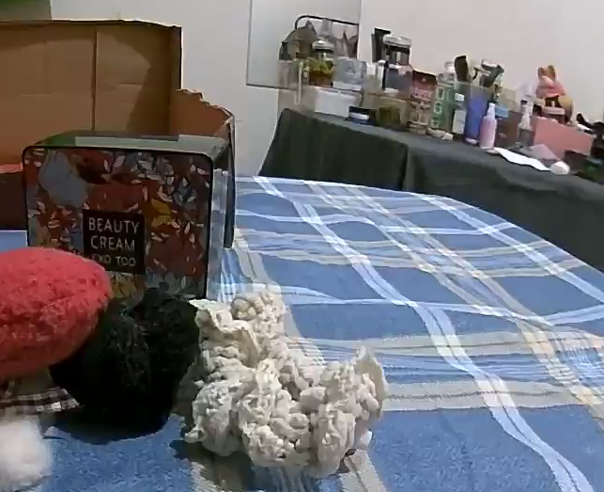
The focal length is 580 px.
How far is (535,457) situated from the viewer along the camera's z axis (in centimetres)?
16.0

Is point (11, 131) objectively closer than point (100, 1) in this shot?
Yes

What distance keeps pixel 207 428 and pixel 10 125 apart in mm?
457

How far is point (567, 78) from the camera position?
174.5 centimetres

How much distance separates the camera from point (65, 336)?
0.117 metres

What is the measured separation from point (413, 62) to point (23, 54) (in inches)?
50.70

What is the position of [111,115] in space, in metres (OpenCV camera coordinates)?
(-0.169, -0.126, 0.513)

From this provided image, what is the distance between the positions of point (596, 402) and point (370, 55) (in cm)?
145.2

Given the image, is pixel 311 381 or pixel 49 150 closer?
pixel 311 381

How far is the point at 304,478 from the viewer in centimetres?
13.2

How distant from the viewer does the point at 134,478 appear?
0.400 feet

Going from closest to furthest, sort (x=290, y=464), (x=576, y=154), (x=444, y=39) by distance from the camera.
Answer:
(x=290, y=464) < (x=576, y=154) < (x=444, y=39)

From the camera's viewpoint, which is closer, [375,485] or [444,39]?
[375,485]

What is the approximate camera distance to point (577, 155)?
1421mm

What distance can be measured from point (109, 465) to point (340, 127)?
104.7 centimetres

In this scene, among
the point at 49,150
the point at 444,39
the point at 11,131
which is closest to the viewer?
the point at 49,150

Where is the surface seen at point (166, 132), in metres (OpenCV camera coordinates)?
(-0.122, -0.110, 0.533)

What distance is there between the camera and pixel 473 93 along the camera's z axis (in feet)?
4.835

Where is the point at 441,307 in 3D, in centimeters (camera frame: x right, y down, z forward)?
(6.6, 2.6, 26.8)

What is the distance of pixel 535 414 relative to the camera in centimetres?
18.5

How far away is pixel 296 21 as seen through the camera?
144.7 centimetres

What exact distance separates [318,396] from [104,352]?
0.169 feet

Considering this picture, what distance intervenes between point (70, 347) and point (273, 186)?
410mm
